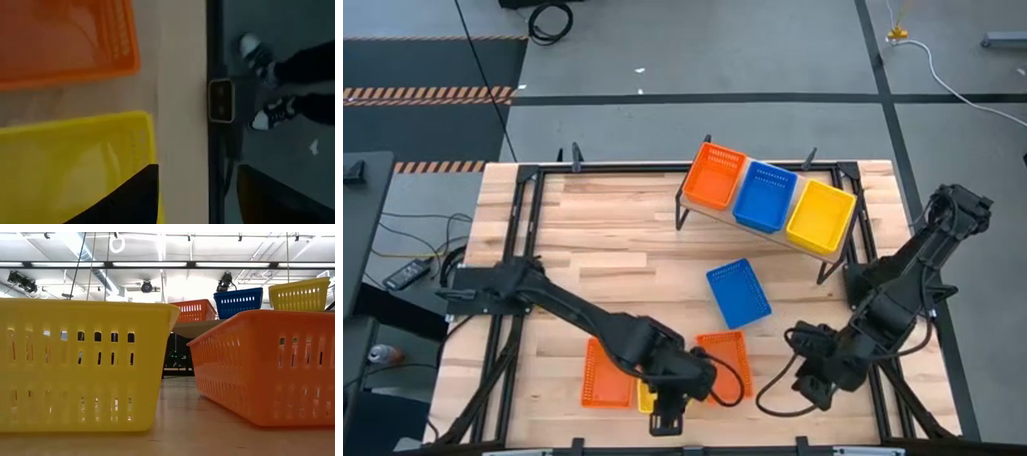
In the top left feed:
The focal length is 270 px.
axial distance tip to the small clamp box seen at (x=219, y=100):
16 centimetres.
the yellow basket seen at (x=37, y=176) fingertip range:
19 centimetres.
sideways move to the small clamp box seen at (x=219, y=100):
Right: 3 centimetres.
